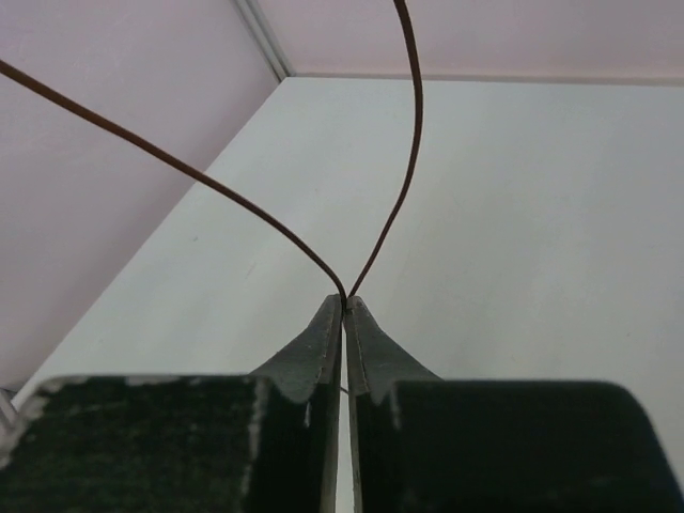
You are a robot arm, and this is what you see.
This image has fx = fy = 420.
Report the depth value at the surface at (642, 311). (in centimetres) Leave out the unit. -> 34.4
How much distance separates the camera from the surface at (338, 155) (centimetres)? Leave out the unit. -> 61.5
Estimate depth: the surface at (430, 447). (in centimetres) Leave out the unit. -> 3.1
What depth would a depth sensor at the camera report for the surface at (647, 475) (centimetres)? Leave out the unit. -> 3.0
